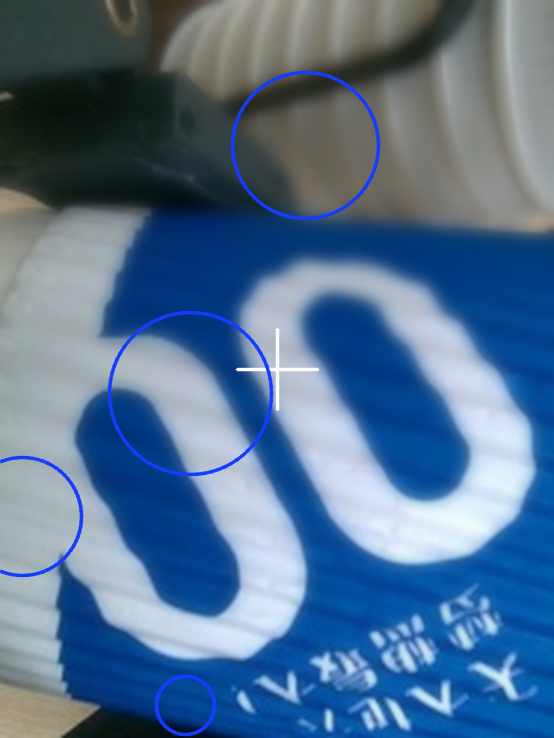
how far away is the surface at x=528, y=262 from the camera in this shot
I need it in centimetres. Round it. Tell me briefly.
Its depth is about 6cm.
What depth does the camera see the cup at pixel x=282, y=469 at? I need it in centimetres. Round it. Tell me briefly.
The cup at pixel x=282, y=469 sits about 6cm away.
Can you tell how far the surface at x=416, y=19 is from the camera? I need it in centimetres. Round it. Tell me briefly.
Approximately 14cm.
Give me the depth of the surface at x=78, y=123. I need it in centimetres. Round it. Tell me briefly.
It's 7cm away.
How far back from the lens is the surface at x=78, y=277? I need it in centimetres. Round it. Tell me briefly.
Estimated at 7cm.
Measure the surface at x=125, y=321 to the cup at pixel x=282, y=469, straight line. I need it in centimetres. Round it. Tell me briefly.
Around 2cm, point to point.
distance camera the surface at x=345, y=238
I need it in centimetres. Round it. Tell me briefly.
Somewhere near 7cm.
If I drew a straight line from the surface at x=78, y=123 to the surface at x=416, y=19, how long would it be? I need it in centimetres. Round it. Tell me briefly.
Roughly 10cm in a straight line.
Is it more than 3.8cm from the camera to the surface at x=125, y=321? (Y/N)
Y
